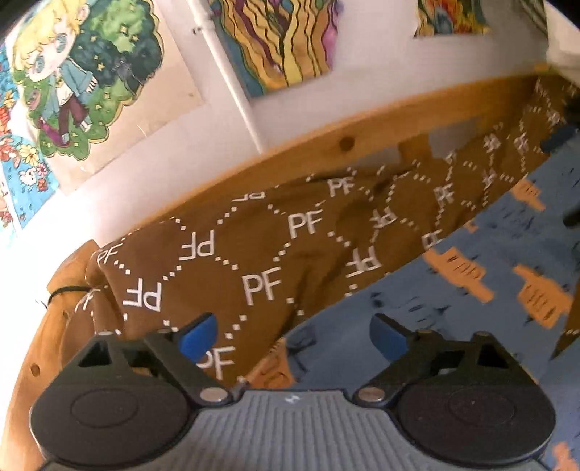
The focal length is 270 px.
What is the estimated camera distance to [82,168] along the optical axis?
29.3cm

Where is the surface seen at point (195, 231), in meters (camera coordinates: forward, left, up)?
(0.241, 0.092, 0.018)

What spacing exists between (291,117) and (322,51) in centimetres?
11.2

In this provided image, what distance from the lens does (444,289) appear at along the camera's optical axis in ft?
0.718

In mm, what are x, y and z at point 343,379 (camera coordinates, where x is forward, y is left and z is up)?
(169, -34, -89)

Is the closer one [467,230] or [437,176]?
[467,230]

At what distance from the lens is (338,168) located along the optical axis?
32.4 centimetres

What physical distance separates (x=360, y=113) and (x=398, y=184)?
0.343ft

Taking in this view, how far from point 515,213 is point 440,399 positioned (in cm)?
32.7

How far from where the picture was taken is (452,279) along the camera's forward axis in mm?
225

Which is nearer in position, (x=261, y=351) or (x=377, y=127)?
(x=261, y=351)

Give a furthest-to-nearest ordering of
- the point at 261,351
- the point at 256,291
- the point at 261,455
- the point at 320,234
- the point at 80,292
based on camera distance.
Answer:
the point at 80,292, the point at 320,234, the point at 256,291, the point at 261,351, the point at 261,455

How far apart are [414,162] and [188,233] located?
0.303m

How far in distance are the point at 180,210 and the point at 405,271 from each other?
0.841ft

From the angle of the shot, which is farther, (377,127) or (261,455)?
(377,127)

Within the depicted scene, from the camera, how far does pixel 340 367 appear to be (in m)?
0.174

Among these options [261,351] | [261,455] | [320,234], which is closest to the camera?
[261,455]

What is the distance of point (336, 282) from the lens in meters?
0.234

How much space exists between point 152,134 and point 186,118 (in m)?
0.053

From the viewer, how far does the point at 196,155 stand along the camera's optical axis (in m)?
0.338

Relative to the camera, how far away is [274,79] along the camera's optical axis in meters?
0.307

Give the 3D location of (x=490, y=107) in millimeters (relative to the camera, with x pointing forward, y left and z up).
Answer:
(315, -334, 244)

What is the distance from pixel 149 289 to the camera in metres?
0.193
